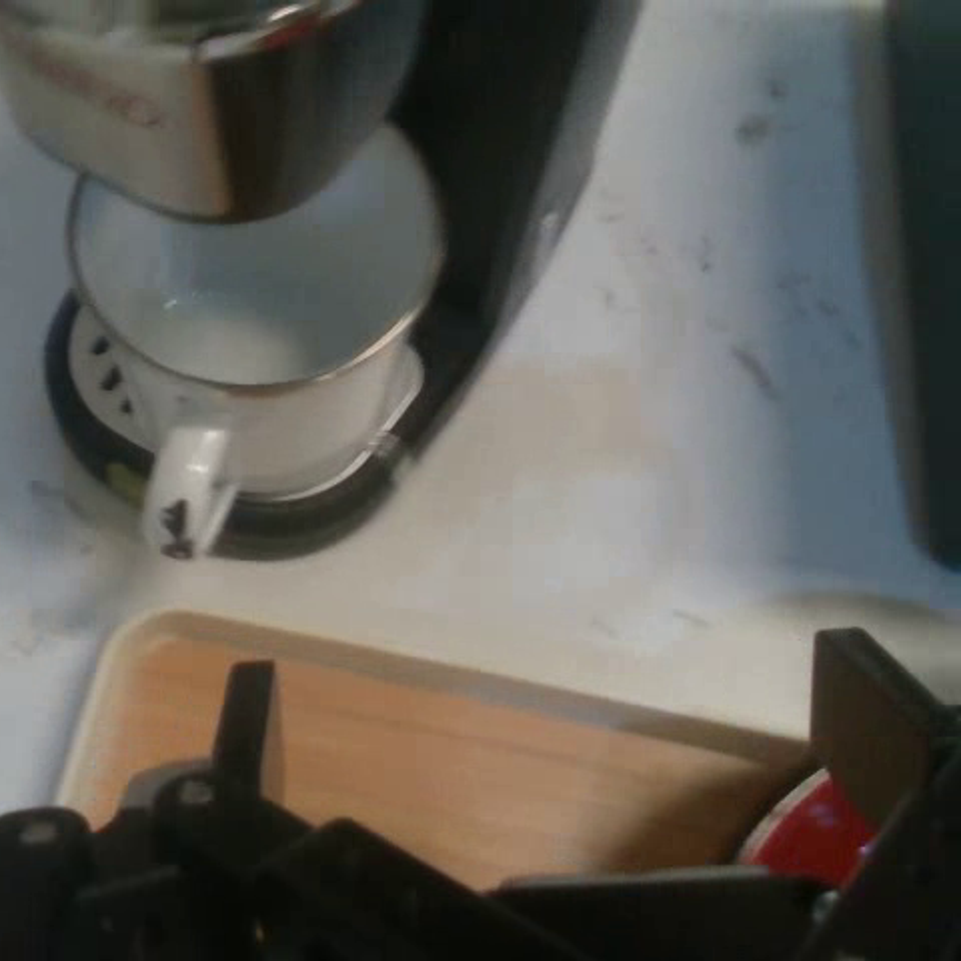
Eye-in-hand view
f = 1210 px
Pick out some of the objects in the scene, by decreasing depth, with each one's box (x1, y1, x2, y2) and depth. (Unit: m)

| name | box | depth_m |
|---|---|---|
| white enamel mug | [68, 126, 442, 559] | 0.347 |
| wooden tray | [58, 613, 805, 887] | 0.336 |
| red round object | [741, 771, 875, 887] | 0.282 |

